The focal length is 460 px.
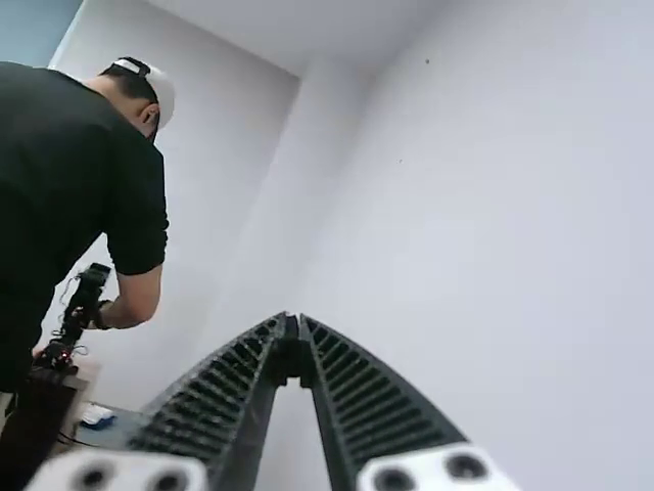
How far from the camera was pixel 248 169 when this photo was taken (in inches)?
78.94

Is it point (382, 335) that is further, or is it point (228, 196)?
point (228, 196)

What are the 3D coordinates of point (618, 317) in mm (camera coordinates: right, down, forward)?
(376, 99, 589)

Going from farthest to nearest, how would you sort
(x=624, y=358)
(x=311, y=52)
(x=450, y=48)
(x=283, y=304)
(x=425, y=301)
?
(x=311, y=52)
(x=283, y=304)
(x=450, y=48)
(x=425, y=301)
(x=624, y=358)

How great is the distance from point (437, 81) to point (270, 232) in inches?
32.48

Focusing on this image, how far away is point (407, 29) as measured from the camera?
72.43 inches

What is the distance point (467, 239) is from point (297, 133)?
1162 millimetres

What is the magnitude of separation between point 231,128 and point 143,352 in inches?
38.73

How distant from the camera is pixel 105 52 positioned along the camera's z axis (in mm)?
1922

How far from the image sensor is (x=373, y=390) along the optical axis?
0.318ft

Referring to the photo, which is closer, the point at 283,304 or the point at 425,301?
the point at 425,301

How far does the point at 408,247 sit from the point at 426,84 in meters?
0.627

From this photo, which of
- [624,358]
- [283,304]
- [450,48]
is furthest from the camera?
[283,304]

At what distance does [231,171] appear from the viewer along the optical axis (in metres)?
1.980

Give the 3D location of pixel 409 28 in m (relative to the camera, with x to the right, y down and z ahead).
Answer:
(0.345, -0.830, 1.834)

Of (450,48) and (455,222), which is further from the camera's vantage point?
(450,48)

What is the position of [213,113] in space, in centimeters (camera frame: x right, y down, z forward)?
(-46.7, -54.5, 200.6)

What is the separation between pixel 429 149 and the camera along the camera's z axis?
1.279 meters

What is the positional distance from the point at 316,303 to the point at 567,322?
1.002m

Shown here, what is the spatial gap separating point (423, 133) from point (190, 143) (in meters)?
1.035

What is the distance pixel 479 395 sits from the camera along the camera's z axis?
0.751m

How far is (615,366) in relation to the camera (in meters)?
0.564

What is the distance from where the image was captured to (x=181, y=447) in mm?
81
